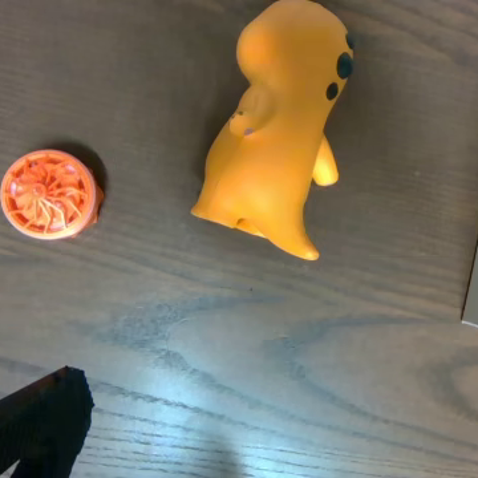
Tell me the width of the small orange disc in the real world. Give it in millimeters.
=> about 52 mm
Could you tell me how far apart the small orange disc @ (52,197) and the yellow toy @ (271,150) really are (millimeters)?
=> about 130 mm
